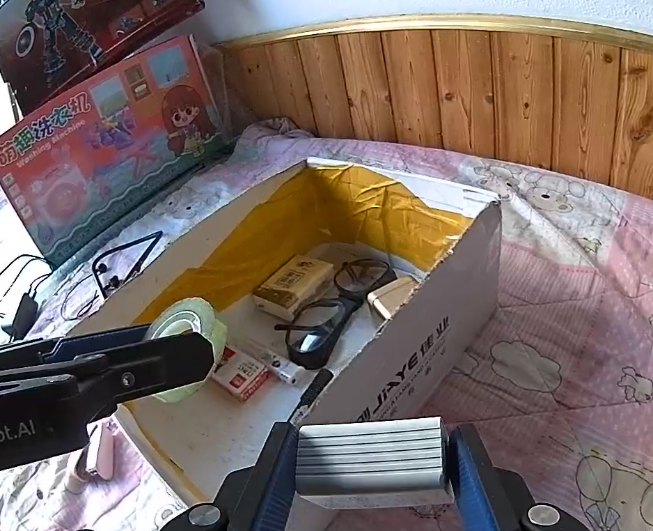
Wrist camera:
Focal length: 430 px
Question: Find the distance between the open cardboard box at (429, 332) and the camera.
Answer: Roughly 10.7 in.

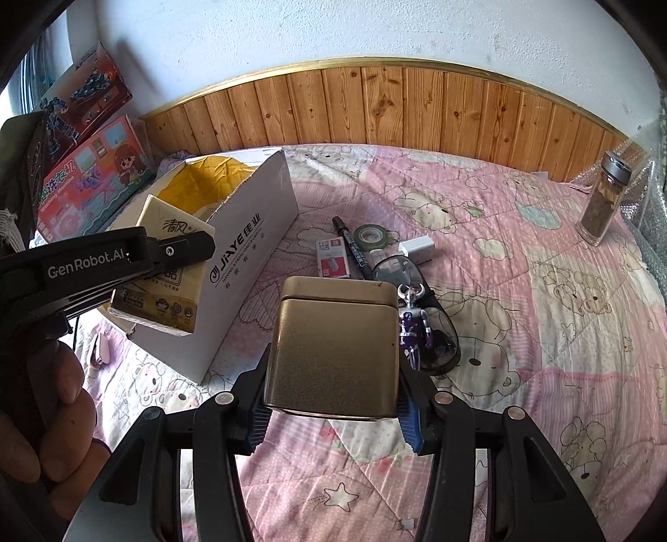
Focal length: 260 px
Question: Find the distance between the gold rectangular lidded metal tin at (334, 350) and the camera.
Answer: Roughly 3.3 in.

